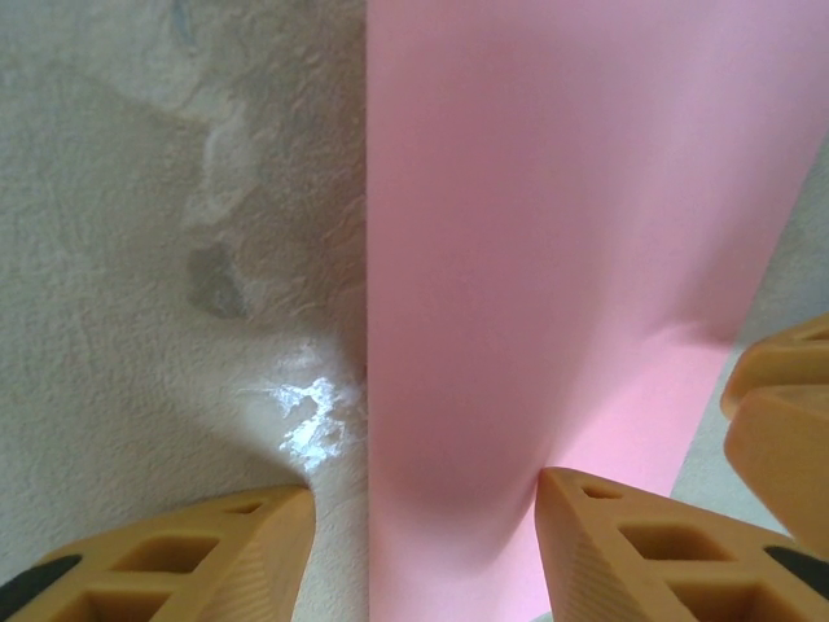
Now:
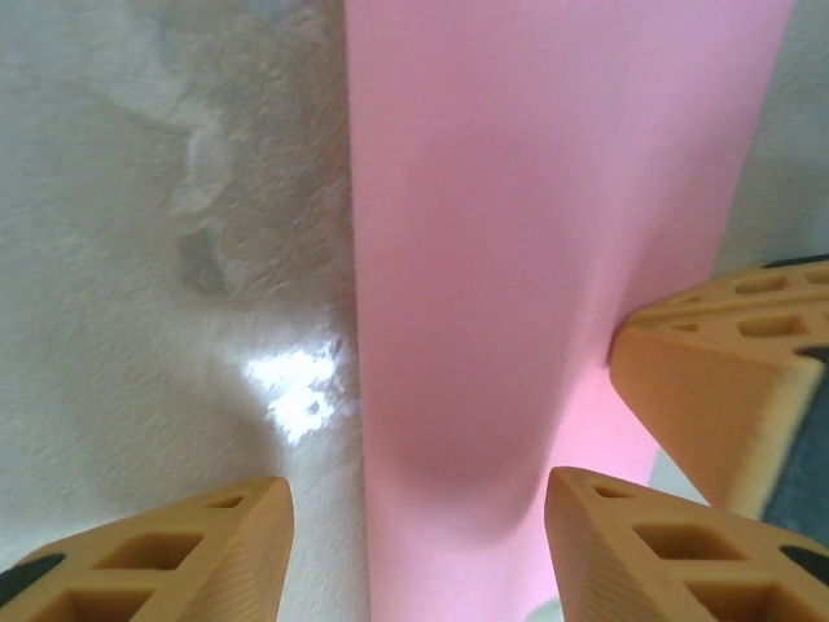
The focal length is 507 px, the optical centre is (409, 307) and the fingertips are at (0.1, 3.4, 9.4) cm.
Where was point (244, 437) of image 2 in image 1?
[256, 467]
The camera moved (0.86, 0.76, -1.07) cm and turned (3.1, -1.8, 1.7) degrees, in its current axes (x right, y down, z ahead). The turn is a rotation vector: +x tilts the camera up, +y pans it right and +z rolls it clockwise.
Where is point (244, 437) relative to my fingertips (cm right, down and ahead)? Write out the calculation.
Same point in image 1: (256, 467)
Lens distortion: small
Corrected for the turn = (256, 467) rotated by (-3.1, 1.8, -1.7) degrees = (276, 500)
Disparity in y = 500 - 437 = 63 px
Pixels from centre = 500 - 307 = 193 px
Depth = (focal length × move down - pixels from centre × move ahead) / disparity = (507 × 0.76 - 193 × (-1.07)) / 63 = (385.32 - (-206.51)) / 63 = 591.83 / 63 = 9.4 cm
Right of the camera = (x - centre x) × depth / focal length = (244 - 409) × 9.4 / 507 = -3.1 cm
Down from the camera = (y - centre y) × depth / focal length = (437 - 307) × 9.4 / 507 = 2.4 cm
Offset = (right, down, depth) - fingertips = (-3.1, 2.4, 9.4) - (0.1, 3.4, 9.4) = (-3.2, -1.0, 0.0) cm
Would the fingertips close on that exact spot? maybe
